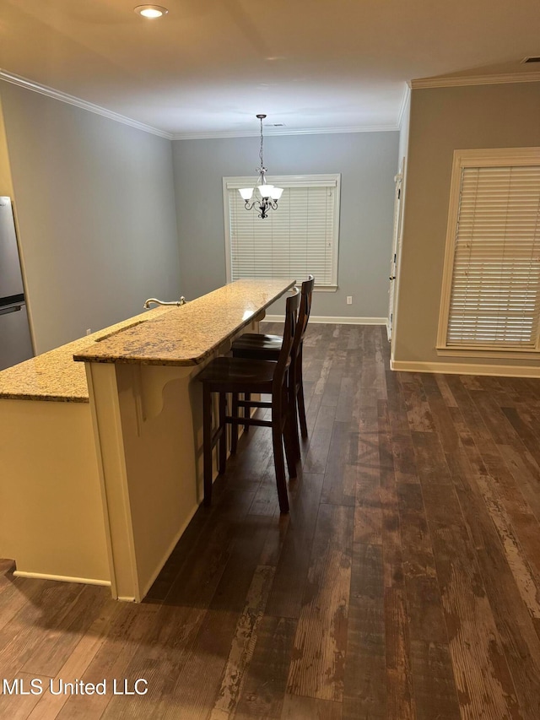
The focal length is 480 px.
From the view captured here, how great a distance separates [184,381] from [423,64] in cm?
310

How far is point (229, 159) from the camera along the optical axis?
22.4 feet

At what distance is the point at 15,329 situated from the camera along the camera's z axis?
3.98 metres

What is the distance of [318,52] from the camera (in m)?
3.38

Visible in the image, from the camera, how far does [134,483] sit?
1828 millimetres

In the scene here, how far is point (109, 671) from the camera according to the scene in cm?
162

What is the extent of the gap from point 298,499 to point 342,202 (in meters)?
5.00

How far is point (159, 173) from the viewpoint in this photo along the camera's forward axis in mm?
6559

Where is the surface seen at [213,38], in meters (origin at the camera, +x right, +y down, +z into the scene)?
(-0.36, -2.05, 3.08)

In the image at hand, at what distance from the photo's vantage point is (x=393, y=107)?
17.1 ft

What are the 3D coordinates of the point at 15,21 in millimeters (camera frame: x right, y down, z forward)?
(-1485, -1976, 2822)

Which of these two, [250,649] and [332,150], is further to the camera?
[332,150]

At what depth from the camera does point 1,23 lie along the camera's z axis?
112 inches

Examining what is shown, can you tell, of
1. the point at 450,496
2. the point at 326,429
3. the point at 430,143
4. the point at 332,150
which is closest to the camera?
the point at 450,496

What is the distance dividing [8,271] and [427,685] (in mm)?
3846

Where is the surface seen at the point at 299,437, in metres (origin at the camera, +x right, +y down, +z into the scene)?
(0.21, 0.54, 3.37)

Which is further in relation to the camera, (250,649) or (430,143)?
(430,143)

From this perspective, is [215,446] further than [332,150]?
No

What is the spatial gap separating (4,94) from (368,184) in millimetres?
4333

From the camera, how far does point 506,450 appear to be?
3156mm

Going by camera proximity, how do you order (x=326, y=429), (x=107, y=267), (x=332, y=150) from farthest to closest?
1. (x=332, y=150)
2. (x=107, y=267)
3. (x=326, y=429)

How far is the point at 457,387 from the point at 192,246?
14.7 ft

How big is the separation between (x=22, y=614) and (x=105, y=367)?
1.05 metres
